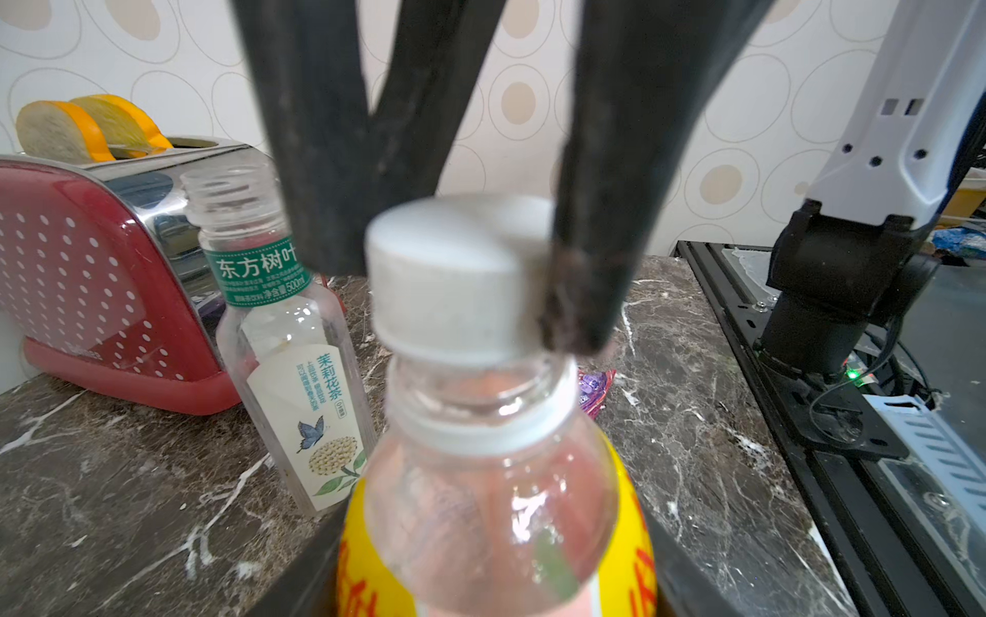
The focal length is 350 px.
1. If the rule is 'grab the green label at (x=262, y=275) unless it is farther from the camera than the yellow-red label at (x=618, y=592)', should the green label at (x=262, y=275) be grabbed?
no
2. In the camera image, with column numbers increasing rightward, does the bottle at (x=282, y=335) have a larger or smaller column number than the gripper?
smaller
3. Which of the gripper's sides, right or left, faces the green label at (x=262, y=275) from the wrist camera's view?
left
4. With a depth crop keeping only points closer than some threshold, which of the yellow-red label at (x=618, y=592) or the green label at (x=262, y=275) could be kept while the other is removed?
the yellow-red label
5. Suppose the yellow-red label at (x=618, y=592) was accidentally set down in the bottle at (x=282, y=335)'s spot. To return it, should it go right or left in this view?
right
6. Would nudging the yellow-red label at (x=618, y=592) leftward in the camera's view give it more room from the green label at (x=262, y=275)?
no
